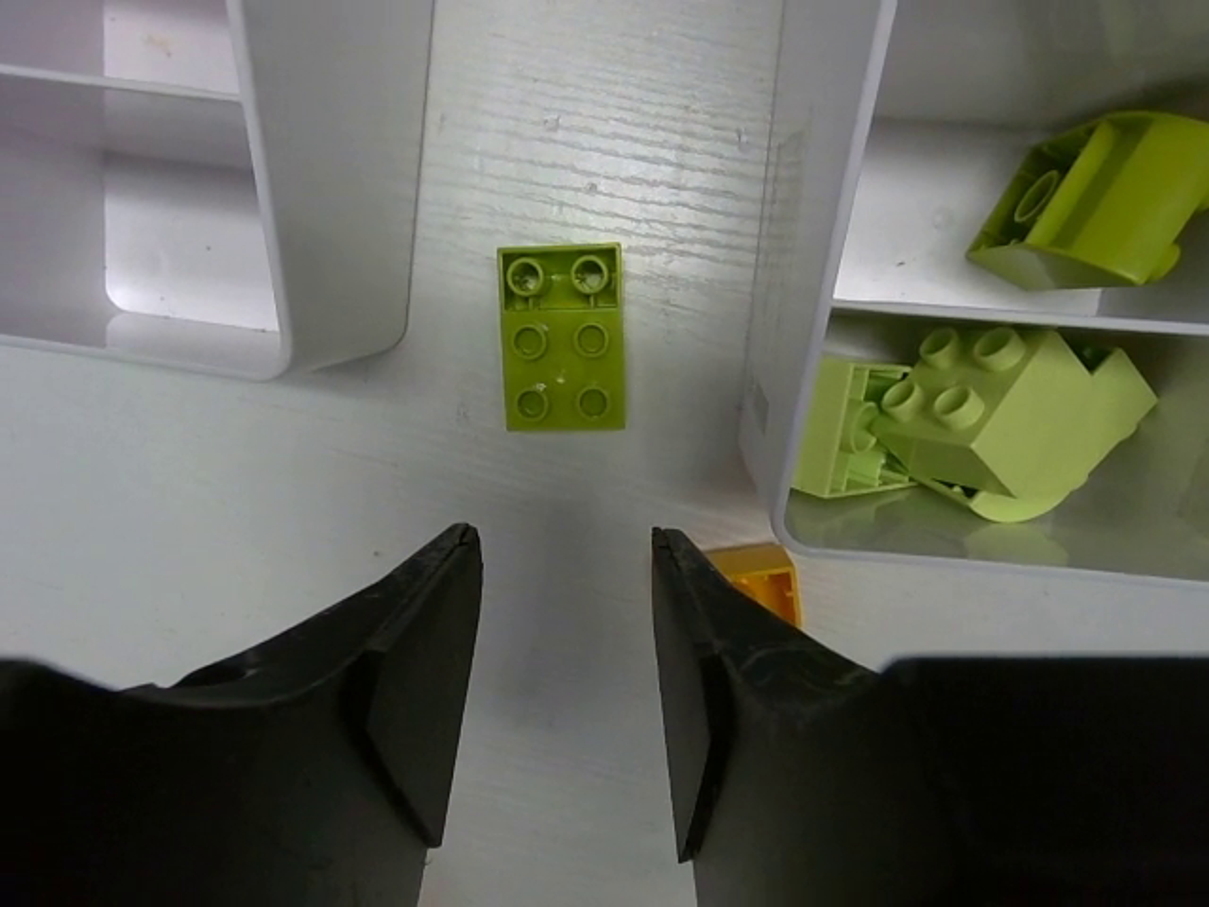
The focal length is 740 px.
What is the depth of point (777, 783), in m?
0.053
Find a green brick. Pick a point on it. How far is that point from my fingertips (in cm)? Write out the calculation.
Where the fingertips would meet: at (563, 544), depth: about 14.9 cm
Green brick: at (560, 291), depth: about 19.1 cm
Ahead = object depth - fingertip depth = 19.1 - 14.9 = 4.2 cm
Right of the fingertips: about -0.2 cm
Down from the fingertips: about -6.0 cm
Distance = sqrt(ahead^2 + right^2 + down^2) = sqrt(4.2^2 + (-0.2)^2 + (-6.0)^2) = 7.3 cm
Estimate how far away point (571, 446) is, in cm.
21.7
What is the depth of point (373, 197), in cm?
17.1
